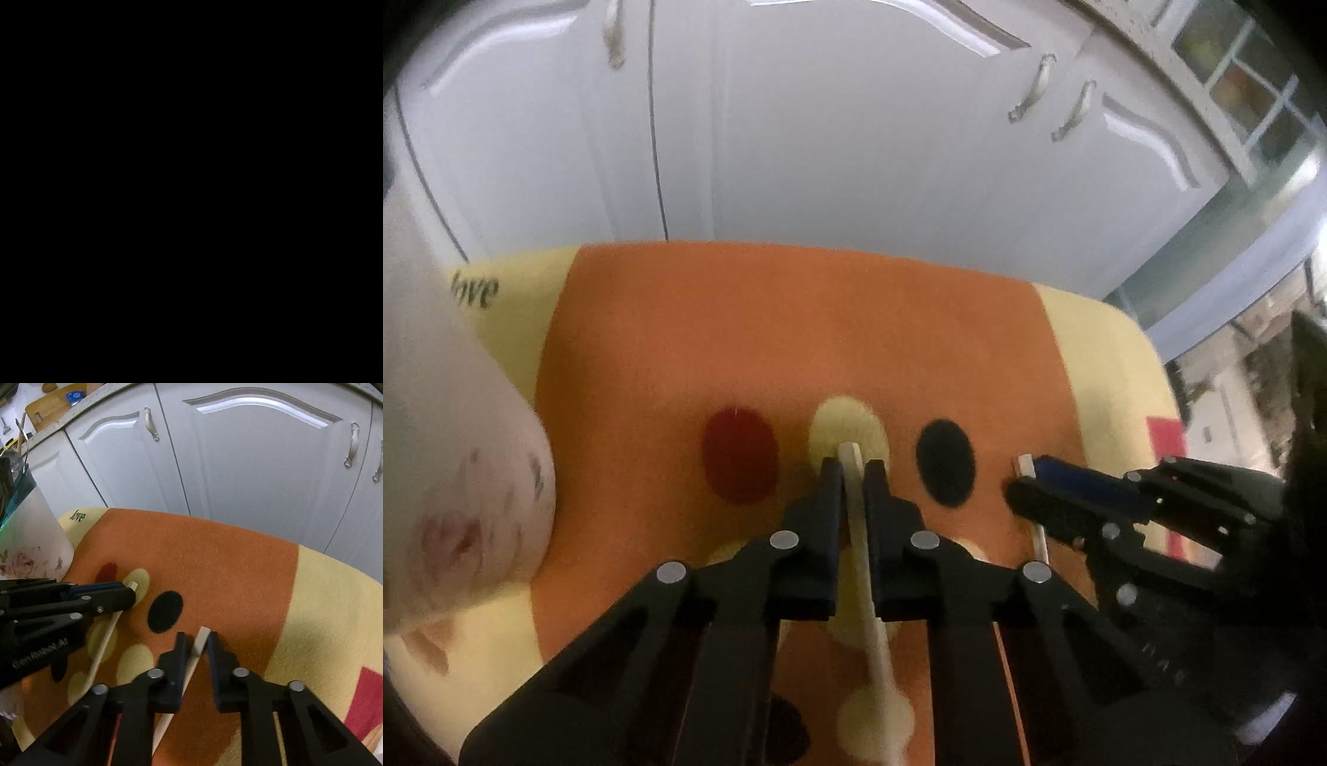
measured depth of the point at [594, 229] = 41.3 cm.
distance between the point at [594, 229] and the point at [1005, 415] = 58.4 cm.
distance the point at [903, 154] to the point at [926, 536] = 44.0 cm.
the point at [903, 154] distance from lens = 37.9 cm.
additional distance the point at [978, 105] beyond the point at [992, 366] = 13.6 cm.
nearer of the point at [1005, 415] and the point at [926, 536] = The point at [926, 536].
